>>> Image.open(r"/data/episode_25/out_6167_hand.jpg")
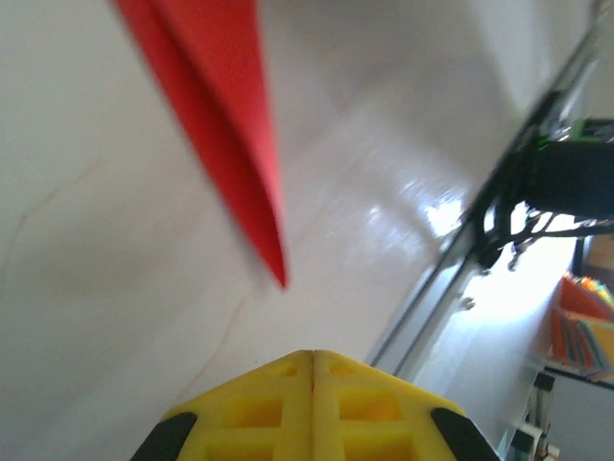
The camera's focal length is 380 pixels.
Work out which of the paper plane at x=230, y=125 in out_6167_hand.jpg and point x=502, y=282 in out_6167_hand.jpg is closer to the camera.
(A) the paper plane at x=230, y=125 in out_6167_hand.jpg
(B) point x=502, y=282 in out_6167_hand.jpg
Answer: (A)
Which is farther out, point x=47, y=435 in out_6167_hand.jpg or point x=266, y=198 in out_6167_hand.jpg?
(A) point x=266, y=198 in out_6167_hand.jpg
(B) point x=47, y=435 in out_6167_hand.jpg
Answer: (A)
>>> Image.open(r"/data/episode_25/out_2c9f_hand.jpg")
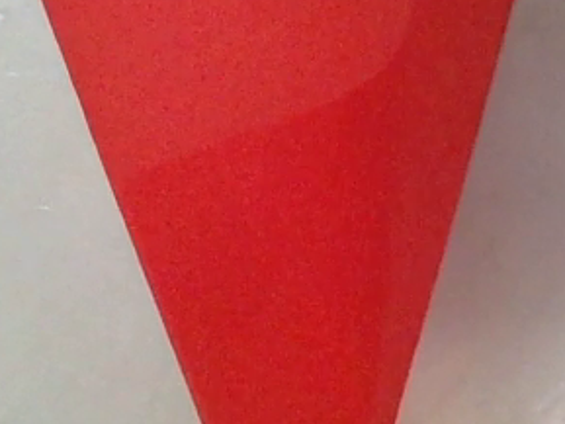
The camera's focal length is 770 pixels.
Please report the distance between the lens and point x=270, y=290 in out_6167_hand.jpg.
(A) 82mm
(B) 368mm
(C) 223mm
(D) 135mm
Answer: (D)
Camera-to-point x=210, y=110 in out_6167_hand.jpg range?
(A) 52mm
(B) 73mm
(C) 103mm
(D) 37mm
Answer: (C)
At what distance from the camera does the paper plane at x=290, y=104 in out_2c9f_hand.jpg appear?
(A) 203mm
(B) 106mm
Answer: (B)
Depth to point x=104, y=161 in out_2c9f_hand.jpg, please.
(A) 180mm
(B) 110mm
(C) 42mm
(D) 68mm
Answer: (B)
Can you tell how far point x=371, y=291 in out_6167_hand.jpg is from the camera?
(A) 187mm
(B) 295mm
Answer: (A)
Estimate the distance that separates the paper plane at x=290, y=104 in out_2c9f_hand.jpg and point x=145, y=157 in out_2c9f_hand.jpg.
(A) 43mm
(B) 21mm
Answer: (B)
